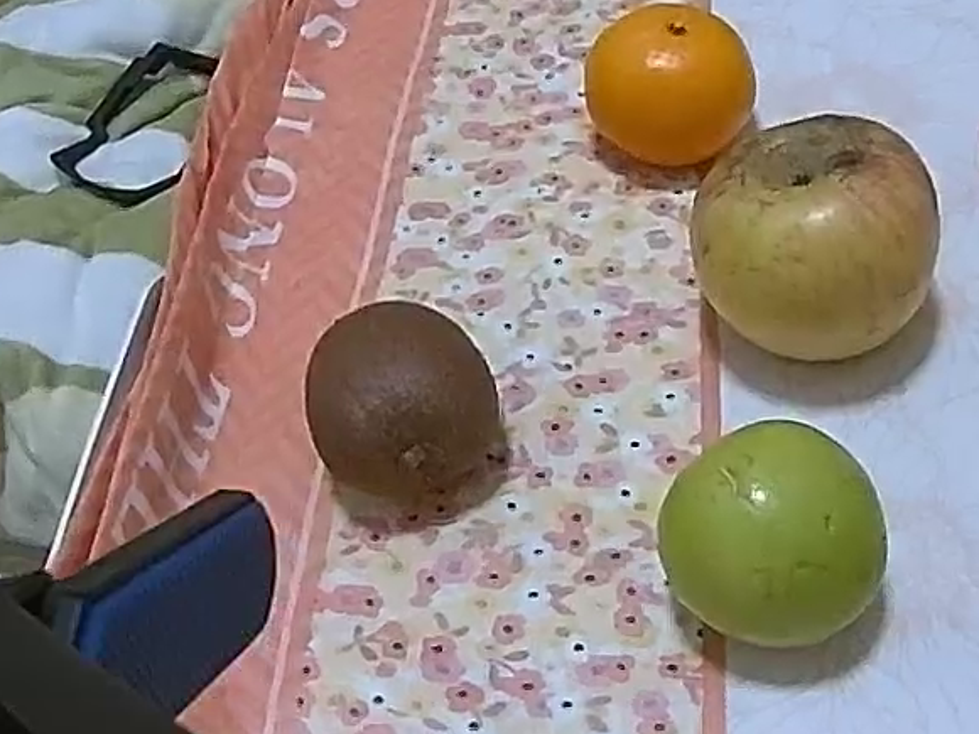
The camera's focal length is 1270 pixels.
I need the width of the green apple at pixel (772, 534).
A: 2.3cm
B: 3.5cm
C: 5.4cm
C
What's the camera depth reading for the tangerine at pixel (669, 78)?
A: 25.2cm
B: 41.8cm
C: 15.2cm
D: 9.2cm
B
How wide is the kiwi, so I know how far to open the claw?
A: 5.3cm
B: 9.4cm
C: 30.1cm
D: 16.8cm
A
How much jaw opening does the tangerine at pixel (669, 78) require?
A: 11.8cm
B: 24.4cm
C: 5.7cm
D: 2.7cm
C
Find which of the green apple at pixel (772, 534) and the kiwi lies farther from the camera.
A: the green apple
B: the kiwi
B
